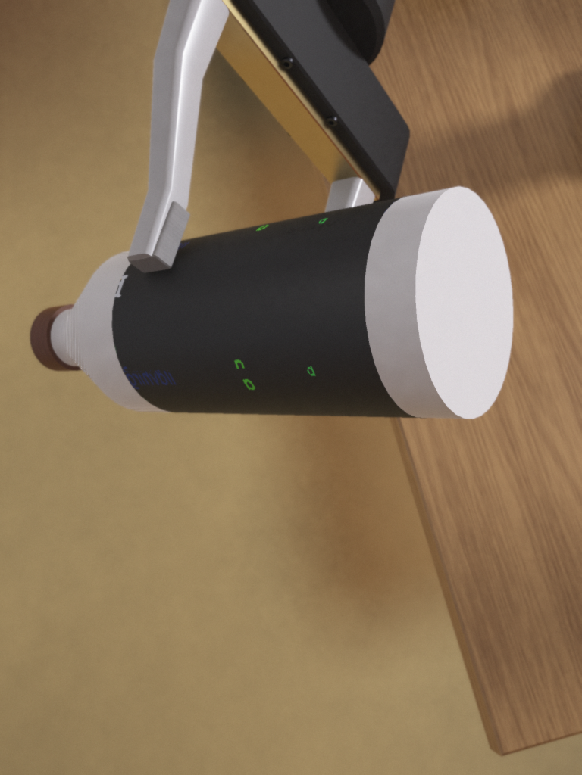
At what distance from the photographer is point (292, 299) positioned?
0.202 metres

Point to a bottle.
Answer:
[304,317]

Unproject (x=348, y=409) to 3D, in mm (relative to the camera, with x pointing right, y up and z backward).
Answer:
(17, -7, -214)

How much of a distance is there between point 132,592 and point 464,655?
3.186 ft

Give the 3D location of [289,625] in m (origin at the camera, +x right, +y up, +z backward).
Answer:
(-0.002, -0.446, -1.328)

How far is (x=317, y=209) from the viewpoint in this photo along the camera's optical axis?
1.588 meters

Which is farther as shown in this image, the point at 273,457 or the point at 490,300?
the point at 273,457

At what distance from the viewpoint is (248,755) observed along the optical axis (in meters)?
1.263

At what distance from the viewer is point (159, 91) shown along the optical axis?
24.5 centimetres

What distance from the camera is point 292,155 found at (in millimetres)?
1629

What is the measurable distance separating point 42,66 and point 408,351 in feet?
5.937

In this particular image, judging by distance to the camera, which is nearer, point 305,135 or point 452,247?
point 452,247

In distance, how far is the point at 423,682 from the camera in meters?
1.299

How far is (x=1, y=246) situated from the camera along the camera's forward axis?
1559mm

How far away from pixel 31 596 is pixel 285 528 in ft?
1.628

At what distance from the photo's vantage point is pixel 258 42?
27.2 centimetres

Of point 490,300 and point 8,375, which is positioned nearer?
point 490,300

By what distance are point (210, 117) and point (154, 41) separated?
0.263 m
